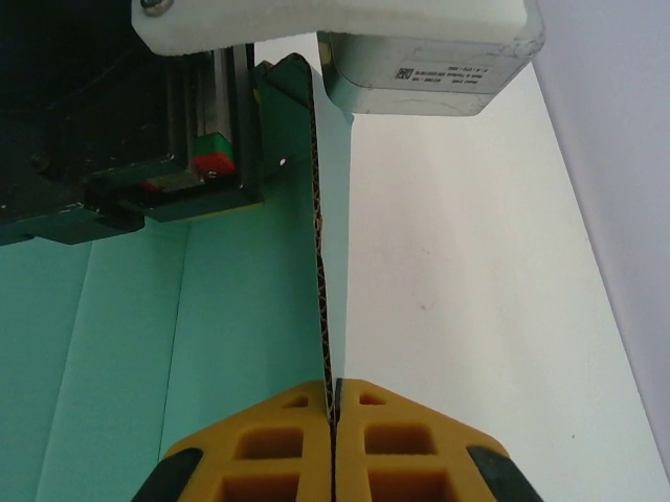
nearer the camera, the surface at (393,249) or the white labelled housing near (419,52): white labelled housing near (419,52)
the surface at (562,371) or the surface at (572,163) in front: surface at (562,371)
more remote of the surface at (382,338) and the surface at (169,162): surface at (382,338)
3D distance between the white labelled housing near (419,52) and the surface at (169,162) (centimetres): 4.5
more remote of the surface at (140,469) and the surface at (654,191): surface at (654,191)
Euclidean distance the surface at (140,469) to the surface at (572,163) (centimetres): 45.3
